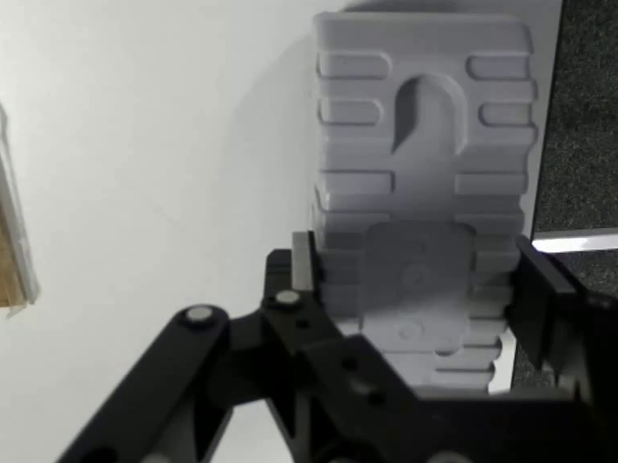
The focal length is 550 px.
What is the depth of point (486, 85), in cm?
13.9
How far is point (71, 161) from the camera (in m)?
0.20
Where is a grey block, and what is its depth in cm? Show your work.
Pixel: (425, 88)
Edges: (314, 203), (519, 204)
Span in pixels = sqrt((519 - 314)^2 + (204 - 203)^2) = 205 px
Physical span: about 5.4 cm
Depth = focal length * physical span / span in pixels = 550 * 5.4 / 205 = 14.5 cm
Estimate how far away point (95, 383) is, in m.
0.23
